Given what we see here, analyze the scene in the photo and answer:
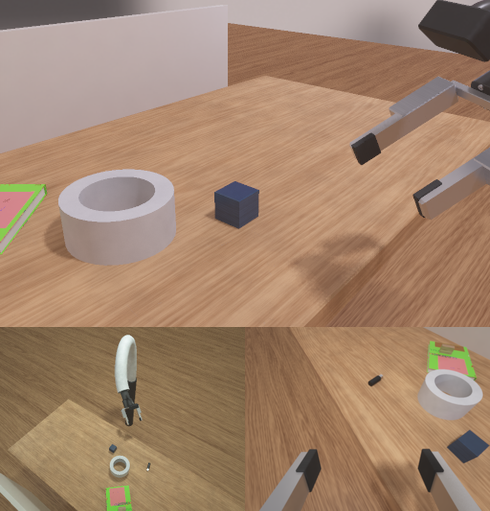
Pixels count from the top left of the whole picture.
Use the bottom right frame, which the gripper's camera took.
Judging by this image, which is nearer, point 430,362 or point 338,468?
point 430,362

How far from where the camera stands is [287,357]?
5.060 ft

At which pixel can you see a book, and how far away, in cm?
[449, 361], 39.1 cm

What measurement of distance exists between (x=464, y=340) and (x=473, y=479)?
0.645 metres

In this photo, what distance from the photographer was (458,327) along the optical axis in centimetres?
57.9

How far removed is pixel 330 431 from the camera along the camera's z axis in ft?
3.170

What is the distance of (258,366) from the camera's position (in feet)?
4.628

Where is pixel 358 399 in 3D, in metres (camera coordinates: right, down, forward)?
(-0.020, -0.047, 0.301)

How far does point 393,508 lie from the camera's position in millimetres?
698

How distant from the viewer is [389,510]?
0.692 metres

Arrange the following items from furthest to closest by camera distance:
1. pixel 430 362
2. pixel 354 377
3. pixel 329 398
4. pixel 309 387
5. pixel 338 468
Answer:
pixel 309 387
pixel 329 398
pixel 338 468
pixel 430 362
pixel 354 377

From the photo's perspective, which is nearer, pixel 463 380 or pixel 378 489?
pixel 463 380

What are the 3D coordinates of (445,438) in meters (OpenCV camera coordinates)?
(0.153, 0.038, 0.248)

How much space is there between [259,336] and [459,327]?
2462 millimetres

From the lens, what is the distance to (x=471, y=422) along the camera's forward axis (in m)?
0.274

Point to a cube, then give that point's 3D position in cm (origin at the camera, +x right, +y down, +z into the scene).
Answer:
(468, 446), at (15.9, 4.4, 20.1)

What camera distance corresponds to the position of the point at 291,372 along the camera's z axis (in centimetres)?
136.6

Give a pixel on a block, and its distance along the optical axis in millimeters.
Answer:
[447,349], 407 millimeters

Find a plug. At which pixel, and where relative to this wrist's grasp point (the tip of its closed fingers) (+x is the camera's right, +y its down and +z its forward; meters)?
(375,380), offset (0.019, -0.129, 0.229)

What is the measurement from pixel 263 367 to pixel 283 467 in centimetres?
122.5

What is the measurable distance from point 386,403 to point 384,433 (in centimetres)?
8.2
